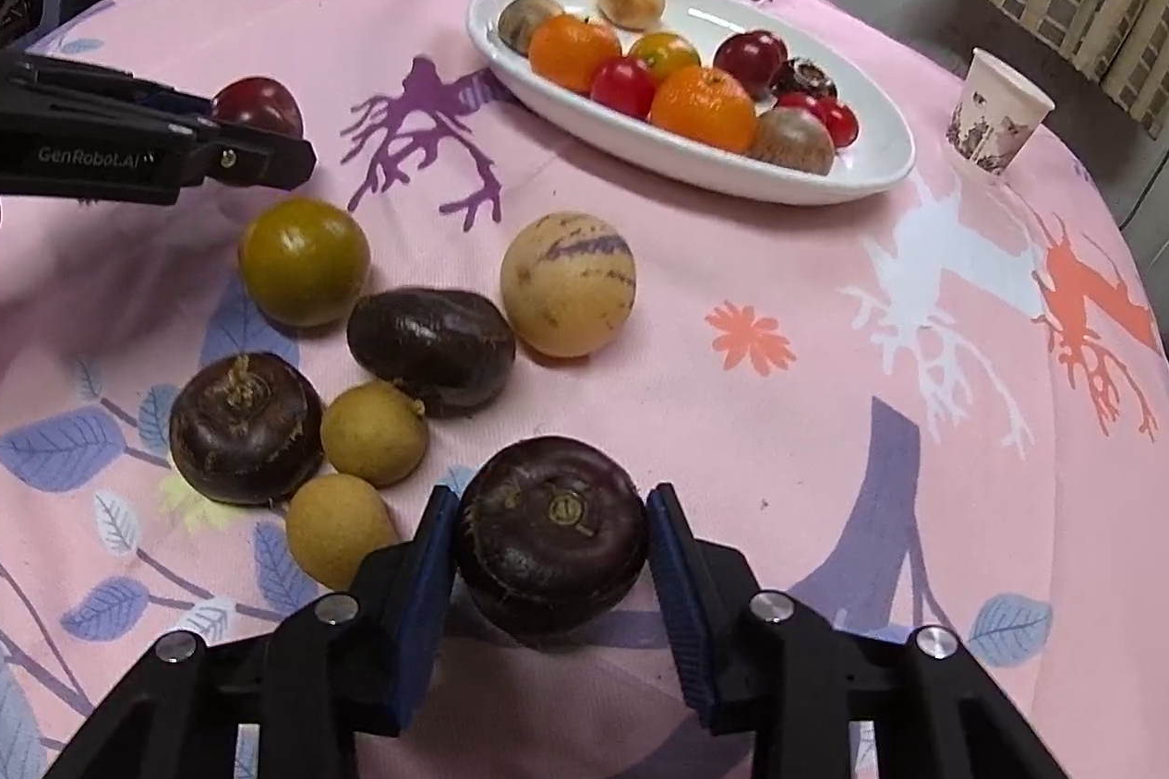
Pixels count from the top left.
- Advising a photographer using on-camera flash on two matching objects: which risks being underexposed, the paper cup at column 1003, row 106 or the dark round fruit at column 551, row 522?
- the paper cup
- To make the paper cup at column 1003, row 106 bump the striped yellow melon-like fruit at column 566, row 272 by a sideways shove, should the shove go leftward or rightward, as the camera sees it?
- leftward
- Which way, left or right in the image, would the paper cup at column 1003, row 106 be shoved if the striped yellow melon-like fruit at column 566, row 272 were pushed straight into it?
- right
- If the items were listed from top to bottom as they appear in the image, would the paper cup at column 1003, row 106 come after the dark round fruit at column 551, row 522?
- no
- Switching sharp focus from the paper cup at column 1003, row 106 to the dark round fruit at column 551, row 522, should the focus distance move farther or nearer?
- nearer
